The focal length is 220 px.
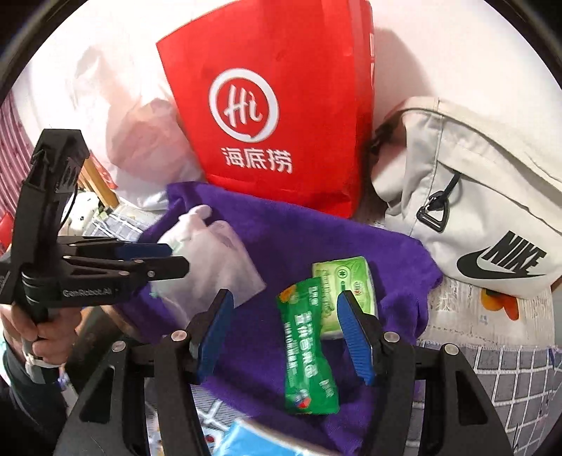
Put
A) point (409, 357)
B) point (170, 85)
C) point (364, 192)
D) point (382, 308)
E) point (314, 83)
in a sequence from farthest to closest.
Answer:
point (364, 192) → point (170, 85) → point (382, 308) → point (314, 83) → point (409, 357)

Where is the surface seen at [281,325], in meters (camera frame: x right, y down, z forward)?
(-0.004, 0.084, 0.197)

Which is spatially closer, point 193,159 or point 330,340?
point 330,340

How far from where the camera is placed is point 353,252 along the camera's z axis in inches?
8.73

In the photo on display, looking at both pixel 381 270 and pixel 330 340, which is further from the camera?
pixel 381 270

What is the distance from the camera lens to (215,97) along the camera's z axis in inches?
7.43

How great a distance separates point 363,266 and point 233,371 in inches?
6.33

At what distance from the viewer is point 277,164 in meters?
0.229

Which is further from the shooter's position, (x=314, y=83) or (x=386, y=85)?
(x=386, y=85)

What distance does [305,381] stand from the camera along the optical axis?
0.491ft

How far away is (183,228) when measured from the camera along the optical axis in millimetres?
244

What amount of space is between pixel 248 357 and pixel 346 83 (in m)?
0.255

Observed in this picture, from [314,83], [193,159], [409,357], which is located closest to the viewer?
[409,357]

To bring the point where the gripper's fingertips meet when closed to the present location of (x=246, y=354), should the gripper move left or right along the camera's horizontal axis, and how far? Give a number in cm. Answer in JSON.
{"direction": "left", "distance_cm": 3.9}

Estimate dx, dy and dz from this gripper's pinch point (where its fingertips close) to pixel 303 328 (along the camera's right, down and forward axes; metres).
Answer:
(0.014, 0.041, 0.046)

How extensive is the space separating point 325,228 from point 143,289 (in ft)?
0.809

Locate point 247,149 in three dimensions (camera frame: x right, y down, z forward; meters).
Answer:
(-0.044, -0.103, 0.231)

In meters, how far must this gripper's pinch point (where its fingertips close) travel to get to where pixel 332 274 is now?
0.082

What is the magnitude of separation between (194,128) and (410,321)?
32.5cm

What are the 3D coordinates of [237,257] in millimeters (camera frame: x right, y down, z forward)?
(-53, 21, 233)

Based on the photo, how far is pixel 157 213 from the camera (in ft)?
1.124

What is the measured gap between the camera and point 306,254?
24.1cm

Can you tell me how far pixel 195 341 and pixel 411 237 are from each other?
8.49 inches

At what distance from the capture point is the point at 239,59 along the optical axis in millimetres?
146

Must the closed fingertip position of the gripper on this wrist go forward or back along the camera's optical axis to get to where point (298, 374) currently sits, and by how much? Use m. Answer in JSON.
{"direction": "forward", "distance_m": 0.028}

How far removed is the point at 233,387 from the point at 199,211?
0.220m

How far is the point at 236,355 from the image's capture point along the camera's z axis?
0.181 m
